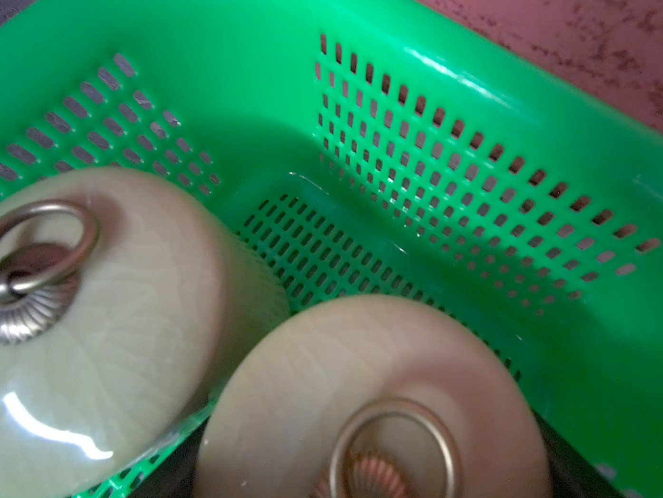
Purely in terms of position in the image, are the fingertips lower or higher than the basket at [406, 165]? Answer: The fingertips are lower in the image.
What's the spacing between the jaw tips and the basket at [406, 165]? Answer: It's 9.7 cm.
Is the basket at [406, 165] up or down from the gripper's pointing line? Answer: It's up in the gripper's frame.
